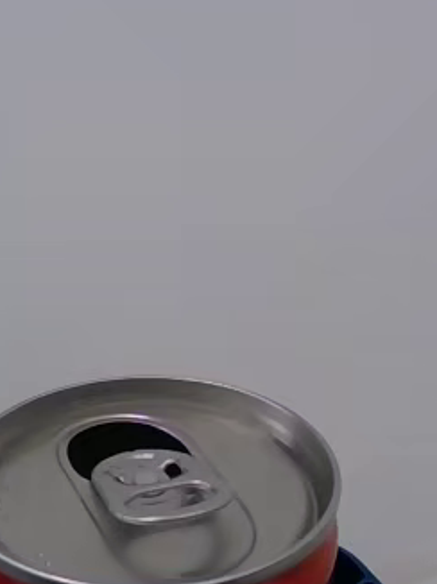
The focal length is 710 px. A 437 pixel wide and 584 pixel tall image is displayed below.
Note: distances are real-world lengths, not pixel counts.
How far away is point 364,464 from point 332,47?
197 mm

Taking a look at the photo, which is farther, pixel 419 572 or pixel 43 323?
pixel 43 323

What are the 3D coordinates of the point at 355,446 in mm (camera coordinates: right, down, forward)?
(62, 71, 327)

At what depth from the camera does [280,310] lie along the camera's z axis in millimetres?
338

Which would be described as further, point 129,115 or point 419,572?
point 129,115

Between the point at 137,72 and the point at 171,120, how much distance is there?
0.102ft

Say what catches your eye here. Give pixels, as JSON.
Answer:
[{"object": "can", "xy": [151, 579]}]

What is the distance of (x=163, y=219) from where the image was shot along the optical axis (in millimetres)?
356

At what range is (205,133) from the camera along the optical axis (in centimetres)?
35.4

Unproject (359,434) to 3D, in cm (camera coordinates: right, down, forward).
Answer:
(6.4, 6.6, 32.7)

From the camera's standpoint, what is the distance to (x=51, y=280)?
1.207 ft

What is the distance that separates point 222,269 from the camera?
1.137 feet

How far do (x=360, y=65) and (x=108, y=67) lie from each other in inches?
4.94

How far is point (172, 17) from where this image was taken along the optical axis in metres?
0.355

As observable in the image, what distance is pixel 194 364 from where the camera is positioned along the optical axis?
349mm

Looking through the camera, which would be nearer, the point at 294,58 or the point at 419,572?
the point at 419,572

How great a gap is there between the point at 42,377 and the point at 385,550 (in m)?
0.190

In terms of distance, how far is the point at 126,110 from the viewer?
0.361 meters
